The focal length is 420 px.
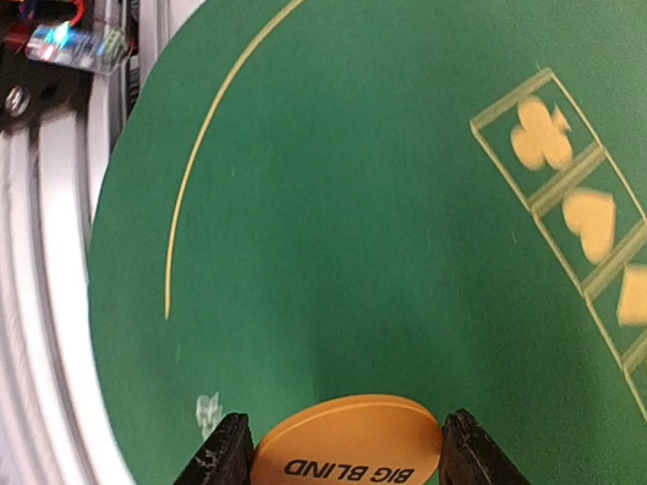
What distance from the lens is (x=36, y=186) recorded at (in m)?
0.160

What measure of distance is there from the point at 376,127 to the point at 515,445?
14.7 centimetres

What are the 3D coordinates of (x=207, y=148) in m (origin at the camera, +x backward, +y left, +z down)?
(-0.159, 0.047, -0.037)

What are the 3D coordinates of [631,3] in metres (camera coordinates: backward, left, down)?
(-0.167, -0.180, -0.138)

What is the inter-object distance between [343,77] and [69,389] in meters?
0.179

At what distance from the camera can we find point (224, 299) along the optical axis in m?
0.155

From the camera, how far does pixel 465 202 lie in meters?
0.158

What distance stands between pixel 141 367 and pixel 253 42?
143mm

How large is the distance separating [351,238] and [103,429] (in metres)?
0.135

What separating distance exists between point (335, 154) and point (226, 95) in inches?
2.03

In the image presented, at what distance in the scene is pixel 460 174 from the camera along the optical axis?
0.159m

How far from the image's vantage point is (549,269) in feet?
0.514

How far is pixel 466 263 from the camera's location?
15.7 centimetres

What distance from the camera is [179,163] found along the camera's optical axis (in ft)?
0.520

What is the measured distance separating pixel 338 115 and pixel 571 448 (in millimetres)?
181

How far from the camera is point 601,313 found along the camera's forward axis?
15.5 centimetres

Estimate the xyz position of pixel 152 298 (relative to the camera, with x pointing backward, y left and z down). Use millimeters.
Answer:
(-155, 68, 23)

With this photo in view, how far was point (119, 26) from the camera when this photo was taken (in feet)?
0.556
